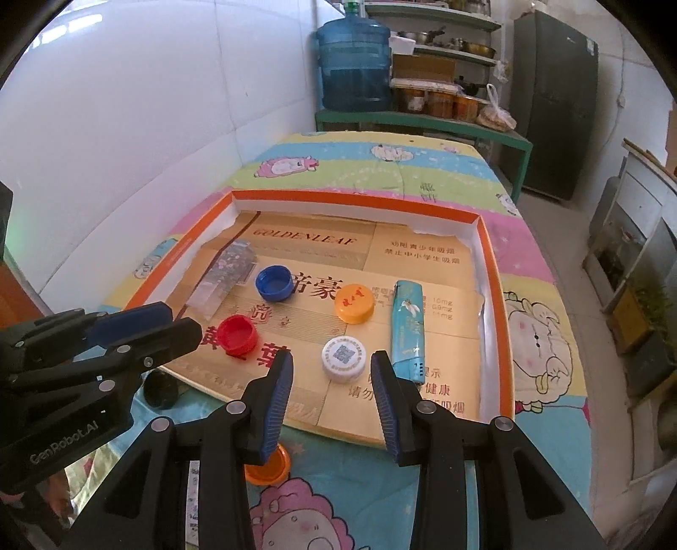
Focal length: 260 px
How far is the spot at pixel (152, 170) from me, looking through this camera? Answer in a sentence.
The z-distance from the camera to the spot at pixel (152, 170) is 10.6in.
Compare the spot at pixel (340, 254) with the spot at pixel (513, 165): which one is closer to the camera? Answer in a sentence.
Comparing how far the spot at pixel (340, 254) and the spot at pixel (513, 165) are from the camera, the nearer is the spot at pixel (340, 254).
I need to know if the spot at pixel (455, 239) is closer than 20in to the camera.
Yes
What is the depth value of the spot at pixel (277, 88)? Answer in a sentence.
The picture puts the spot at pixel (277, 88) at a depth of 20.4in.
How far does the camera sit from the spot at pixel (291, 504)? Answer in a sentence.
In camera coordinates, the spot at pixel (291, 504) has a depth of 4.4in.
